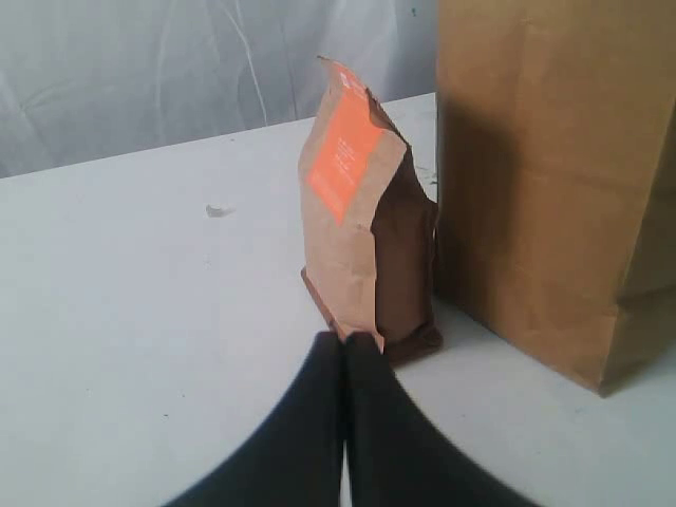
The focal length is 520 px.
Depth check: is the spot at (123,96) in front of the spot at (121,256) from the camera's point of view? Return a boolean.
false
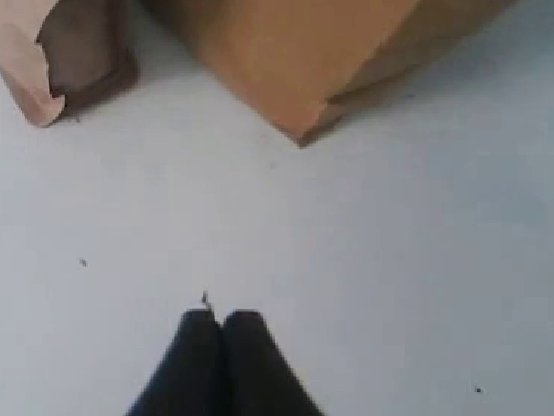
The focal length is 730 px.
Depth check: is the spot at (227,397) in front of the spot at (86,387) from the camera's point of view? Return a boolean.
true
